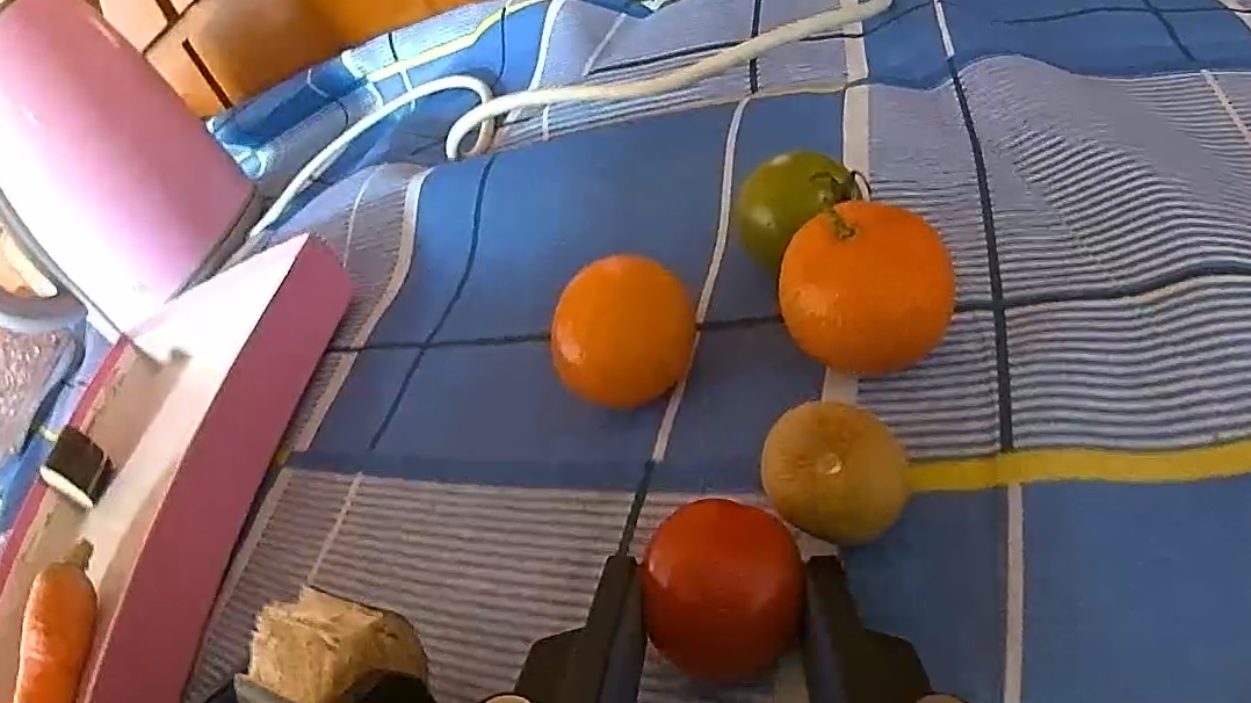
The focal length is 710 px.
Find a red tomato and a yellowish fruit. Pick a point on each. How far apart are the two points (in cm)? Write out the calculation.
Red tomato: at (720, 579), depth ≈ 11.0 cm
Yellowish fruit: at (836, 475), depth ≈ 12.2 cm
Gap across the image ≈ 2.5 cm
Depth gap = 12.2 - 11.0 = 1.2 cm
Straight-line distance = √(gap across the image² + depth gap²) = √(2.5² + 1.2²) = 2.8 cm
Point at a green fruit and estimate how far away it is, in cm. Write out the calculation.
Location: (790, 186)
Edge pixels: (742, 242), (830, 158)
Apparent size = √((830 - 742)² + (242 - 158)²) = 122 px
Actual size ≈ 3.1 cm
Depth = focal length × actual size / apparent size = 710 × 3.1 / 122 = 18.0 cm
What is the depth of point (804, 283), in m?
0.149
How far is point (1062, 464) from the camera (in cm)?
12.8
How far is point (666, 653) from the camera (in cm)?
11.3
